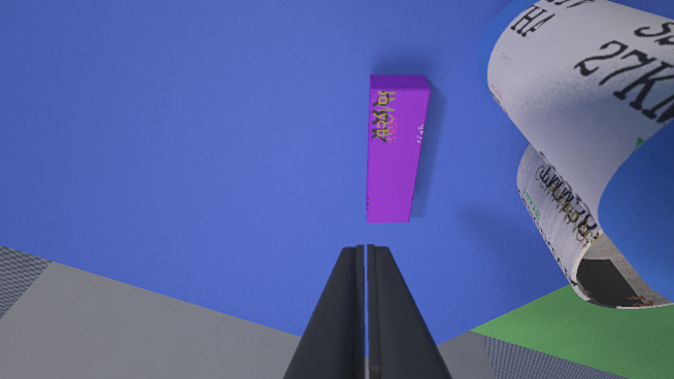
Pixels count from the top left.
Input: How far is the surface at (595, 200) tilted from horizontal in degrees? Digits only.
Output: 89
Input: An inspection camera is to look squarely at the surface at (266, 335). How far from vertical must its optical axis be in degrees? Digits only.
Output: 90
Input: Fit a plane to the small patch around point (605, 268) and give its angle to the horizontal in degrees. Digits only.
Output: 89
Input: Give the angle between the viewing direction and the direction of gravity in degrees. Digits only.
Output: 41
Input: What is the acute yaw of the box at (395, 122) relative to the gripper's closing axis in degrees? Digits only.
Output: 88
